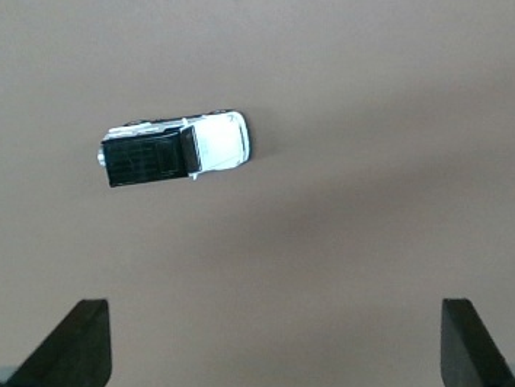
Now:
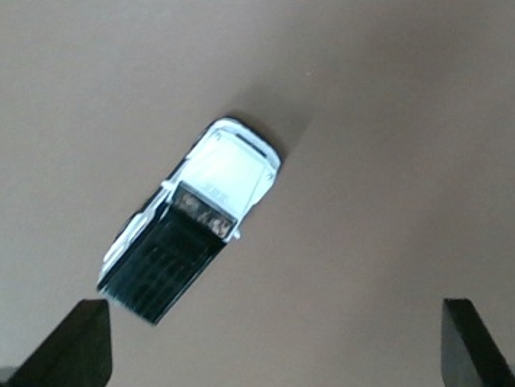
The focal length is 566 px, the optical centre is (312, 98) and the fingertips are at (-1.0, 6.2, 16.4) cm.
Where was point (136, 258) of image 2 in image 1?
[135, 144]
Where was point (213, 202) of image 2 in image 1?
[198, 150]
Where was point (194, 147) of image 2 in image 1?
[213, 114]
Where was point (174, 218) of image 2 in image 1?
[175, 140]
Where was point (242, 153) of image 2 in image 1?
[234, 137]
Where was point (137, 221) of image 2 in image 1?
[148, 126]
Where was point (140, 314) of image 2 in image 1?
[109, 174]
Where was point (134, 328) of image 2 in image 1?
[99, 180]
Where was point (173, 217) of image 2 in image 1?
[175, 139]
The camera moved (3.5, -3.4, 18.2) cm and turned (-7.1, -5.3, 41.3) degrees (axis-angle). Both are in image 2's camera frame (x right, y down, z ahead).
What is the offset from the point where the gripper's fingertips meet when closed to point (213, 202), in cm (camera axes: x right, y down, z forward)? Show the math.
Match in image 1: (198, 150)
Lens distortion: small
Without the rotation = (198, 150) rotated by (7.1, 5.3, -41.3) degrees = (285, 128)
Disparity in y = 128 - 202 = -74 px
Pixels from centre = 128 - 98 = 30 px
Depth = (focal length · move down - pixels from centre · move ahead) / disparity = (566 · (-3.4) - 30 · 18.2) / (-74) = (-1924.4 - 546) / (-74) = -2470.4 / (-74) = 33.4 cm
Right of the camera = (x - centre x) · depth / focal length = (213 - 312) · 33.4 / 566 = -5.8 cm
Down from the camera = (y - centre y) · depth / focal length = (202 - 98) · 33.4 / 566 = 6.1 cm
From the fingertips = (right, down, depth) - fingertips = (-5.8, 6.1, 33.4) - (-1.0, 6.2, 16.4) = (-4.8, -0.1, 17.0) cm
Between the fingers? no
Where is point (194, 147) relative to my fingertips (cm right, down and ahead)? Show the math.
Match in image 1: (213, 114)
Lens distortion: small
Without the rotation = (213, 114) rotated by (7.1, 5.3, -41.3) degrees = (273, 93)
Disparity in x = 273 - 194 = 79 px
Pixels from centre = 273 - 312 = -39 px
Depth = (focal length · move right - pixels from centre · move ahead) / disparity = (566 · 3.5 - (-39) · 18.2) / 79 = (1981 - (-709.8)) / 79 = 2690.8 / 79 = 34.1 cm
Right of the camera = (x - centre x) · depth / focal length = (194 - 312) · 34.1 / 566 = -7.1 cm
Down from the camera = (y - centre y) · depth / focal length = (147 - 98) · 34.1 / 566 = 3.0 cm
From the fingertips = (right, down, depth) - fingertips = (-7.1, 3.0, 34.1) - (-1.0, 6.2, 16.4) = (-6.1, -3.2, 17.7) cm
Between the fingers? no
